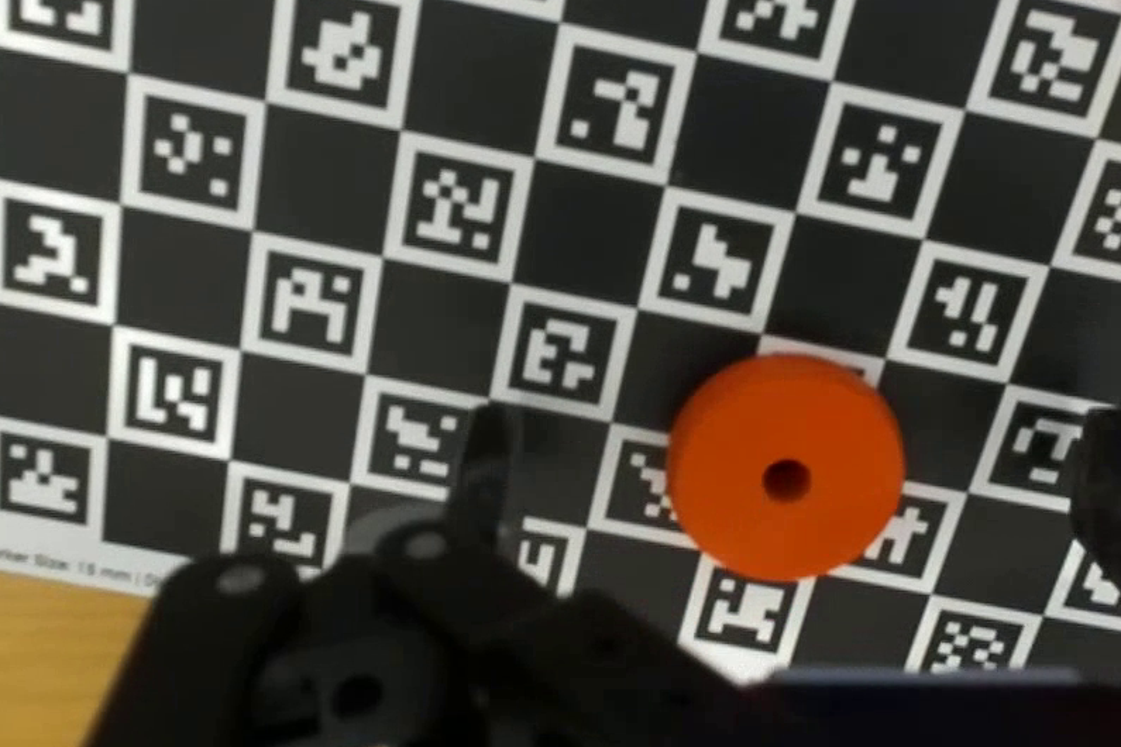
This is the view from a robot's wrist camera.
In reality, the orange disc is 3.6 cm wide.
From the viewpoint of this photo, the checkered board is 15.0 cm away.
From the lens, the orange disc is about 16.0 cm away.
